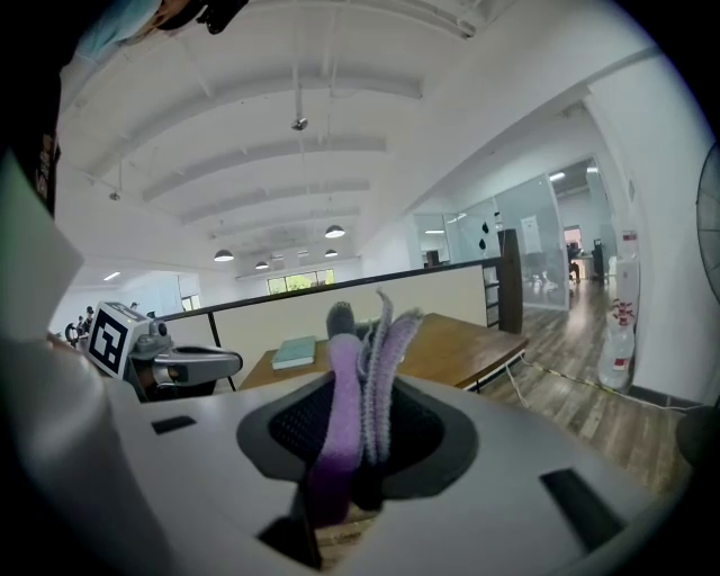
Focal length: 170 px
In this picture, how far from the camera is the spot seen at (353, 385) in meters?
0.084 m
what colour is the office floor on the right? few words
greyish-brown wood tones
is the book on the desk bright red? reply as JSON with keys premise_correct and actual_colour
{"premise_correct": false, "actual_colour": "pale green-teal"}
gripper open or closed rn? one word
Closed
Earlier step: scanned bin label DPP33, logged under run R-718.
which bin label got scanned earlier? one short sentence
The scanned bin label was DPP33.
